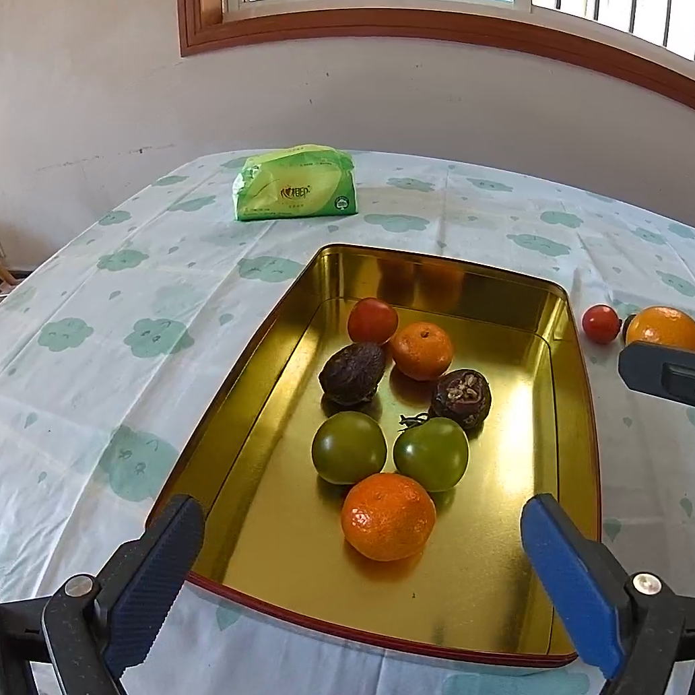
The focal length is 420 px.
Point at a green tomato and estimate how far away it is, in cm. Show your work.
Pixel: (349, 452)
Edges: (313, 464), (381, 431)
Size in pixels = √((381 − 313)² + (464 − 431)²) = 76 px
True size ≈ 3.6 cm
Depth = focal length × true size / size in pixels = 420 × 3.6 / 76 = 19.9 cm
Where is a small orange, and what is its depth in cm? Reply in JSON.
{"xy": [386, 518], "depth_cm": 16.3}
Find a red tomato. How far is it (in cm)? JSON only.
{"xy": [599, 321], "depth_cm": 27.9}
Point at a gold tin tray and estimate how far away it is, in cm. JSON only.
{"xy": [277, 555], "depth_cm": 18.1}
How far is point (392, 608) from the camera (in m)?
0.17
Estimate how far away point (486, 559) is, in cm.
18.0
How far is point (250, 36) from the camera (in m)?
0.65
